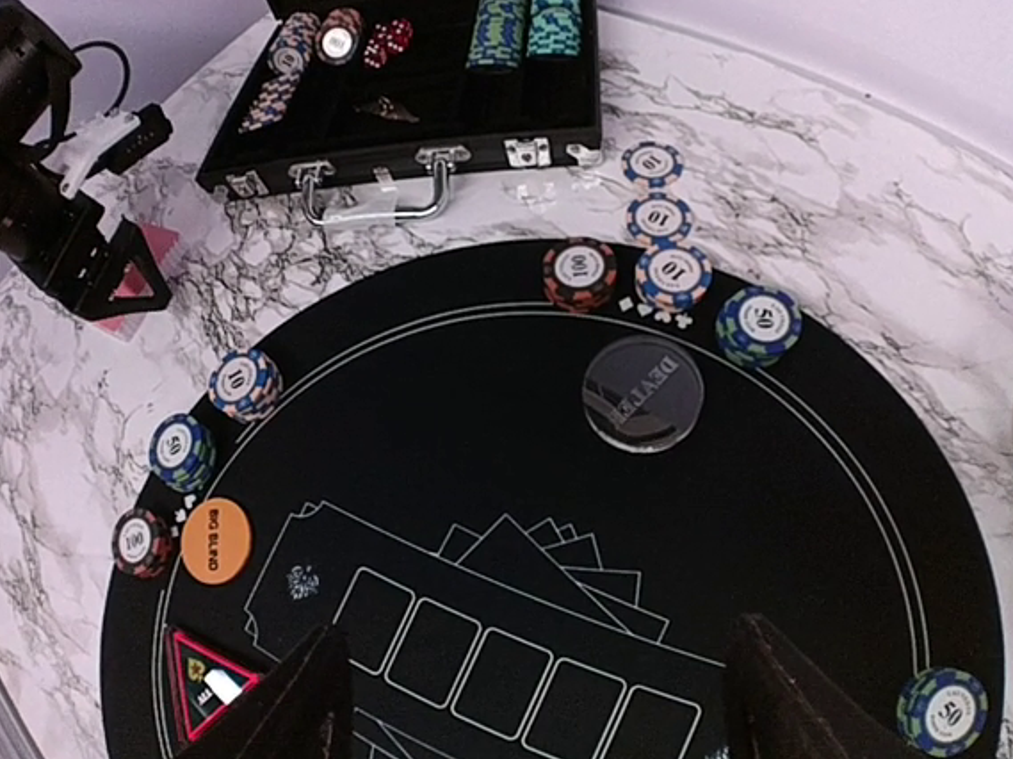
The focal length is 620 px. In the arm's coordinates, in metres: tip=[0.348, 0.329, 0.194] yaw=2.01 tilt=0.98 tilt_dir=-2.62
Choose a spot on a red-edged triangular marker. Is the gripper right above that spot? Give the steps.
Red-edged triangular marker: pixel (198, 706)
Where the gripper would land: (590, 658)
Offset right in the image ≈ -0.202 m
Offset up in the image ≈ -0.040 m
Image right, in the arm's axes = (cos(yaw), sin(yaw)) = (cos(2.01), sin(2.01)) = (-0.425, 0.905)
Image up, in the arm's axes = (-sin(yaw), cos(yaw)) = (-0.905, -0.425)
Move = offset right × image right + offset up × image up = -0.202 × (-0.425, 0.905) + (-0.040) × (-0.905, -0.425) = (0.122, -0.166) m
New position = tip + move = (0.348, 0.329) + (0.122, -0.166) = (0.470, 0.163) m
Length of the move = √(0.122² + (-0.166)²) = 0.206 m
Lined up (within 0.02 m)? 0.206 ≥ 0.02, so no
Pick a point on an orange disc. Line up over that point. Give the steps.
Orange disc: pixel (218, 531)
Where the gripper would land: (590, 658)
Offset right in the image ≈ -0.199 m
Offset up in the image ≈ 0.058 m
Image right, in the arm's axes = (cos(yaw), sin(yaw)) = (cos(2.01), sin(2.01)) = (-0.425, 0.905)
Image up, in the arm's axes = (-sin(yaw), cos(yaw)) = (-0.905, -0.425)
Move = offset right × image right + offset up × image up = -0.199 × (-0.425, 0.905) + 0.058 × (-0.905, -0.425) = (0.032, -0.205) m
New position = tip + move = (0.348, 0.329) + (0.032, -0.205) = (0.380, 0.124) m
Length of the move = √(0.032² + (-0.205)²) = 0.207 m
Lined up before moving (within 0.02 m)? 0.207 ≥ 0.02, so no
